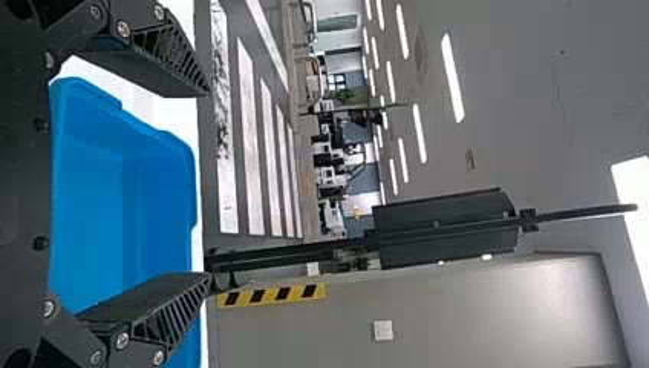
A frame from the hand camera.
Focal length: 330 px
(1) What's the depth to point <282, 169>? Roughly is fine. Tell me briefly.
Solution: I'd estimate 5.3 m.
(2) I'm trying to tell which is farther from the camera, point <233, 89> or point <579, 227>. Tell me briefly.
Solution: Point <233, 89>.
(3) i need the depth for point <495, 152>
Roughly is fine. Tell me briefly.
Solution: Somewhere near 3.7 m.
